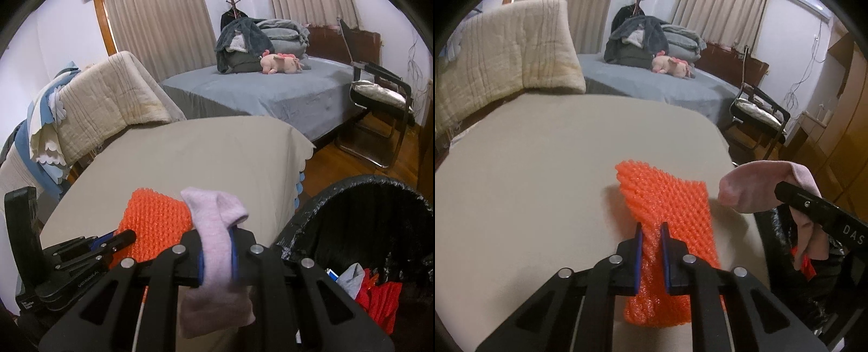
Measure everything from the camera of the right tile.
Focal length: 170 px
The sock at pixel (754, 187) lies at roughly 15.3 cm from the camera.
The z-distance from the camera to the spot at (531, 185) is 15.4 cm.
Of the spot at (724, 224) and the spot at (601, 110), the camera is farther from the spot at (601, 110).
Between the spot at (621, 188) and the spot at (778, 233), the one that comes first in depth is the spot at (621, 188).
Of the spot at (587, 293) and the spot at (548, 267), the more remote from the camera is the spot at (548, 267).
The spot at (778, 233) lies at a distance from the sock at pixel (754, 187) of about 8.7 cm.
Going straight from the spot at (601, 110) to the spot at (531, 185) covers 21.1 cm.
